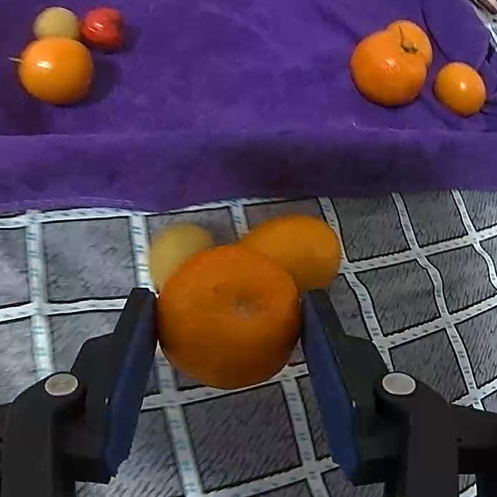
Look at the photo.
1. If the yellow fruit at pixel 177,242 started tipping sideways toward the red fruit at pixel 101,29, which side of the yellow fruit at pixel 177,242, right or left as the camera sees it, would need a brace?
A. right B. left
B
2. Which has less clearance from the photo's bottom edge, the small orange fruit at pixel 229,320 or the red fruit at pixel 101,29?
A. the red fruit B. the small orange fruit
B
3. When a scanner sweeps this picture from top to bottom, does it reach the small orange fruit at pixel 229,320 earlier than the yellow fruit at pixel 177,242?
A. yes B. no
B
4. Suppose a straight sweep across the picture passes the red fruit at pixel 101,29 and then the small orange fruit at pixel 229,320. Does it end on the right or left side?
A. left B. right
B
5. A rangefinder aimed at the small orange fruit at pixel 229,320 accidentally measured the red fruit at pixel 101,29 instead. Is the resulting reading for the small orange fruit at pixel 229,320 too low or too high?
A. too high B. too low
A
